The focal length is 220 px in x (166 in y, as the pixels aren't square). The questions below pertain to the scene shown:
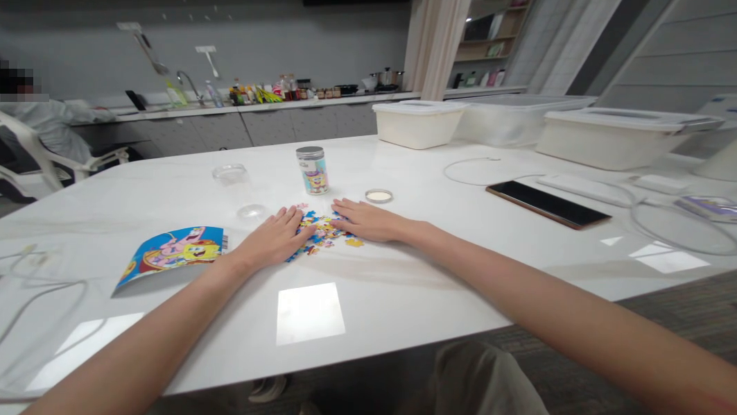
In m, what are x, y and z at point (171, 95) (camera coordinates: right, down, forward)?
(-1.815, -1.372, 1.733)

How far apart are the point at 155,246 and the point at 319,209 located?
0.853ft

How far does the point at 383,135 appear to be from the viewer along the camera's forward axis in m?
0.81

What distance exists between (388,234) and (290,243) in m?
0.14

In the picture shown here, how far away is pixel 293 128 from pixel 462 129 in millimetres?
1624

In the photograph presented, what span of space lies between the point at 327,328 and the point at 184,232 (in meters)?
2.15

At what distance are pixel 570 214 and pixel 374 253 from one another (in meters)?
0.34

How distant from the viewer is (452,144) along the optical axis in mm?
796

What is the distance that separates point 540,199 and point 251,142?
2.16 meters

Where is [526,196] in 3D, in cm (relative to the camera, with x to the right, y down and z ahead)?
(28.9, -2.9, 44.9)

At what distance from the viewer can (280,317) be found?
1.93 meters

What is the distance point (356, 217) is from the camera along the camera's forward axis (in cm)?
34.1

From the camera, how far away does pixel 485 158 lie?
64.2cm

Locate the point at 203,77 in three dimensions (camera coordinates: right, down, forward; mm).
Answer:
(-1507, -1579, 1754)

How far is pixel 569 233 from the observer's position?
0.36 m

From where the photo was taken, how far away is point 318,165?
408 mm

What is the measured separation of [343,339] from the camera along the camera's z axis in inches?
76.58

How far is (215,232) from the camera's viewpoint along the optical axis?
12.58 inches
